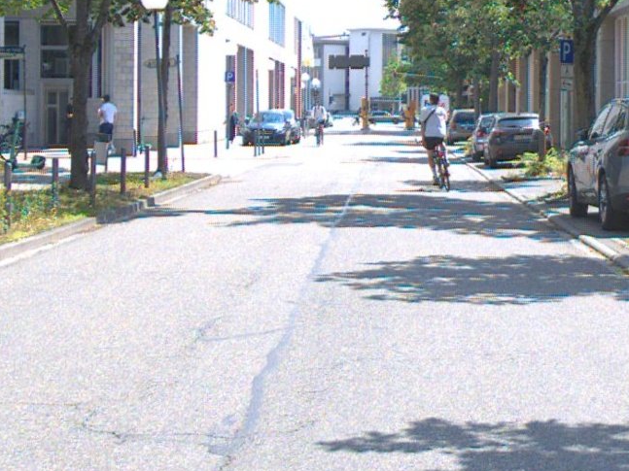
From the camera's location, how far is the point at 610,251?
16.8 metres

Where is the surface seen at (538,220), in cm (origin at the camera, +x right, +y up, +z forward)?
(318, 19, 2224)

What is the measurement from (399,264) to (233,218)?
24.5ft

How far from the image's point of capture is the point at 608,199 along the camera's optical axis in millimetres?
20434

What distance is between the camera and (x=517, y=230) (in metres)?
20.4

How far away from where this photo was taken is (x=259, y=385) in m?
8.86

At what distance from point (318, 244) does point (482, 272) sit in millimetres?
3673

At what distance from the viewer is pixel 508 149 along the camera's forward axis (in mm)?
42988

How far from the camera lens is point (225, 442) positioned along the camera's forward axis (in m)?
7.43

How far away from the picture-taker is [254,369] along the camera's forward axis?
9336 mm

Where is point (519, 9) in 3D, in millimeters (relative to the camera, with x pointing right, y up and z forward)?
(3944, 4153, 29883)

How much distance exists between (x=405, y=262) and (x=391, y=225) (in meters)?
4.92

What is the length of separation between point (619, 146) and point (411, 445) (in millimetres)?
12912

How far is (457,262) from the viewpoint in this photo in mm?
15908

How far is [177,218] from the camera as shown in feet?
75.7

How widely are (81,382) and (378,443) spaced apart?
94.2 inches

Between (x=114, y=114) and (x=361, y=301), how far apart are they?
126 feet

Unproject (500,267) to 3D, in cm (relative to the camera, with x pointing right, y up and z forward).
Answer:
(183, -30, 1544)
